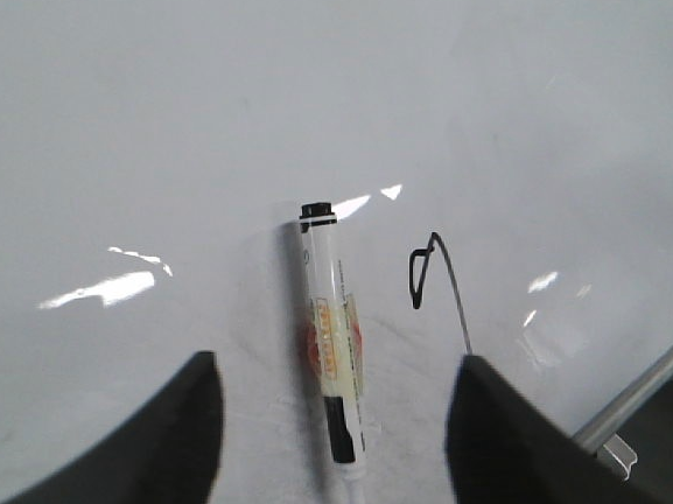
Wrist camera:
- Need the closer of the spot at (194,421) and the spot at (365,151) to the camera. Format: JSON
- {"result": "spot at (194,421)"}
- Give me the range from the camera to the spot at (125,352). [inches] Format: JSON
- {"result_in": 8.2}
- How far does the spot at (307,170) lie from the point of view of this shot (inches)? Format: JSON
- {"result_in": 10.0}
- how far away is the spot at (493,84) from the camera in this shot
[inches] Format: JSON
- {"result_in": 13.1}
